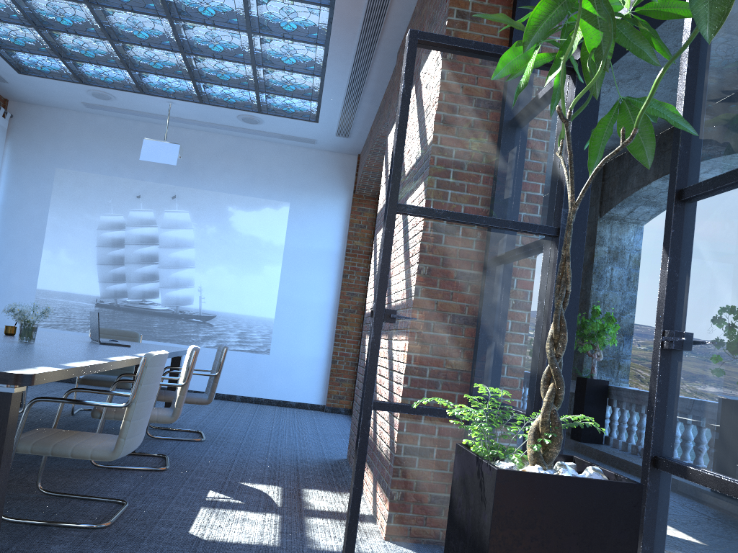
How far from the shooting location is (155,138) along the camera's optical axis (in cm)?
962

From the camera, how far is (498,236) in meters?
2.76

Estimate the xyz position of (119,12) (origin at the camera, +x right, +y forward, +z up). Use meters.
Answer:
(-2.43, 6.24, 2.83)

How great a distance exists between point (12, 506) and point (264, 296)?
20.9ft

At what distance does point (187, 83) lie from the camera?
7.89 m

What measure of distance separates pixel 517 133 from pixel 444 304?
2.70 feet

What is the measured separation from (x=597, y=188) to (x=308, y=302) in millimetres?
4671

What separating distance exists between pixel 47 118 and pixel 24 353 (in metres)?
7.13

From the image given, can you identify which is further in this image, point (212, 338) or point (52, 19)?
point (212, 338)

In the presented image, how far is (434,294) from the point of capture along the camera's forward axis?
2710mm

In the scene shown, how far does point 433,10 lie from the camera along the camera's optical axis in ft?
14.5

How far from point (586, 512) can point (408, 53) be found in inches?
80.8

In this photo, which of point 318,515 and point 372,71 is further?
point 372,71

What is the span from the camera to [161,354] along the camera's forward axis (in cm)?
348

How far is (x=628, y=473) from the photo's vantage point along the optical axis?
7.35 meters

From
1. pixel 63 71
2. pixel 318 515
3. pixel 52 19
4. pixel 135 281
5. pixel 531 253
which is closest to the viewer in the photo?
pixel 531 253

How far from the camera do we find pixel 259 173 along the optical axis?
385 inches

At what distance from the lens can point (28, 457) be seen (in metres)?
4.57

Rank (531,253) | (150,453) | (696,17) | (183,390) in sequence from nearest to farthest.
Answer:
1. (696,17)
2. (531,253)
3. (183,390)
4. (150,453)

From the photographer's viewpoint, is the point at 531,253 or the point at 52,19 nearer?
the point at 531,253

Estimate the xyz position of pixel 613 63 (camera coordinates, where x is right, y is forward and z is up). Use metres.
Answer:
(1.07, 2.79, 1.05)

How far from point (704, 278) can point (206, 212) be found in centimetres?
862

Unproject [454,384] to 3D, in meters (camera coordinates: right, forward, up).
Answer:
(0.36, 2.70, -0.35)
